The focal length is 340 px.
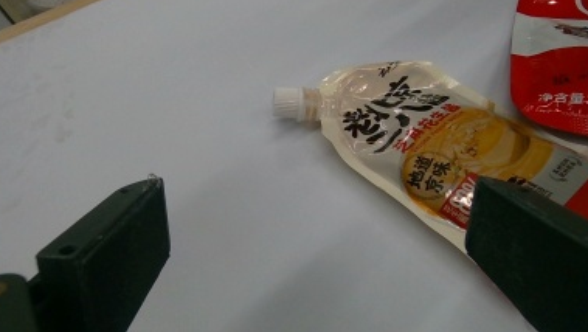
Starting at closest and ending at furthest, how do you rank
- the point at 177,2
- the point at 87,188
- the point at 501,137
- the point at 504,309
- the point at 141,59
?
the point at 504,309
the point at 501,137
the point at 87,188
the point at 141,59
the point at 177,2

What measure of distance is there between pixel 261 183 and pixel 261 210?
0.66 inches

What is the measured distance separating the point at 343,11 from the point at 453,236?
206mm

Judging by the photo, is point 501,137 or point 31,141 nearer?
point 501,137

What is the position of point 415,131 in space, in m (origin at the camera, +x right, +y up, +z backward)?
(0.062, 0.018, -0.177)

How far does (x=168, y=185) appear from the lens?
19.0 cm

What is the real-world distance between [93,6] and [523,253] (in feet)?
1.34

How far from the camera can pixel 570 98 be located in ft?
0.56

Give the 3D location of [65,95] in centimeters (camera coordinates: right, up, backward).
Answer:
(-17.6, 5.4, -25.3)

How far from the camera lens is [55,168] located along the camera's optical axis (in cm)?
20.8

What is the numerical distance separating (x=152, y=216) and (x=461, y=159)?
0.444ft

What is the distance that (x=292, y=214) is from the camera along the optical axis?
170mm

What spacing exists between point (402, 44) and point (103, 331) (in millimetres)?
244

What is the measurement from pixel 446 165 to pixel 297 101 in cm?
8.5

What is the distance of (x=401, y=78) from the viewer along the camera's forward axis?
0.21m

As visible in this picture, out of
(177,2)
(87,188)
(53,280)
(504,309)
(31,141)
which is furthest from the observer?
(177,2)

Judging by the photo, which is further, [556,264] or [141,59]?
[141,59]

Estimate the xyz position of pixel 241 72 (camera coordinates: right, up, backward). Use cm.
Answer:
(-3.9, 6.8, -24.5)

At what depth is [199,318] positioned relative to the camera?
14.4cm

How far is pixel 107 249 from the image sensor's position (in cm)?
6.5

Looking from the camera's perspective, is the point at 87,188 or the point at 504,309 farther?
the point at 87,188

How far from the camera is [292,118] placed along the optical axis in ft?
0.69

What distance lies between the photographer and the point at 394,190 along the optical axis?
164mm
